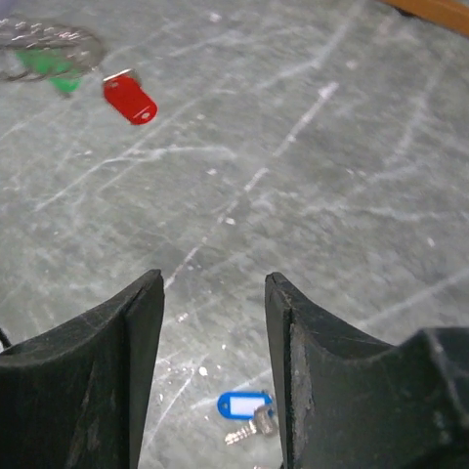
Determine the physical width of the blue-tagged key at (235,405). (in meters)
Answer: Approx. 0.022m
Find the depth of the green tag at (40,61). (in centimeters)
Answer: Approx. 16.8cm
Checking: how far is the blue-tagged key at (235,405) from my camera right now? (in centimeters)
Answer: Approx. 32.6cm
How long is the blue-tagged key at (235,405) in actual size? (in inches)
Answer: Approx. 1.5in
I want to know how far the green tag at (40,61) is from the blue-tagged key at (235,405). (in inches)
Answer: Approx. 11.3in
